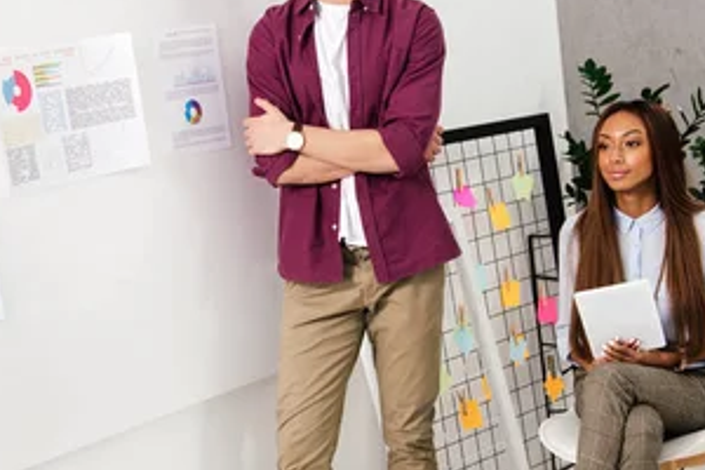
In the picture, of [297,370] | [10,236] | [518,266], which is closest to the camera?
[10,236]

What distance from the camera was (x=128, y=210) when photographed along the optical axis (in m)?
2.61

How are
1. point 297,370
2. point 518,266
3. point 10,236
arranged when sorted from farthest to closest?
point 518,266
point 297,370
point 10,236

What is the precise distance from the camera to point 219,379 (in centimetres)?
283

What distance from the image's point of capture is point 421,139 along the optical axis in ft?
8.84

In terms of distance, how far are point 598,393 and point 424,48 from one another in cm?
85

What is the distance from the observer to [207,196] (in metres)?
2.80

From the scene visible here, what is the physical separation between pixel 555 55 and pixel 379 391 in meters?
1.35

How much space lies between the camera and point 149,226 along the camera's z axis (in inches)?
105

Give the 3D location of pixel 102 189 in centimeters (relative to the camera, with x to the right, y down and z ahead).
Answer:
(-52, -9, 256)

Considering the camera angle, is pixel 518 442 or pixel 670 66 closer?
pixel 518 442

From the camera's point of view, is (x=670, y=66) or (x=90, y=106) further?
(x=670, y=66)

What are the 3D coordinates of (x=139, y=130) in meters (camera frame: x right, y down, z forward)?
(-0.45, -0.22, 2.64)

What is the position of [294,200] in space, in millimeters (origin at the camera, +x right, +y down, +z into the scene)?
(-129, -76, 2775)

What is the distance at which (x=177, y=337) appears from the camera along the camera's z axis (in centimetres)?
272

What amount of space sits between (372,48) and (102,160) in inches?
25.3

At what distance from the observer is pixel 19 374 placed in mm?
2397

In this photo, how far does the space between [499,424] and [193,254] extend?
47.0 inches

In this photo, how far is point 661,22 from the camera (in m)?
4.12

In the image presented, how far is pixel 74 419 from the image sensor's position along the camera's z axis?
2506mm

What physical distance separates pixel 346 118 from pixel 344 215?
22 cm

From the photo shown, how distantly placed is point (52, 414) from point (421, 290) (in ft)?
2.87

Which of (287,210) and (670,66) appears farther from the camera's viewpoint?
(670,66)
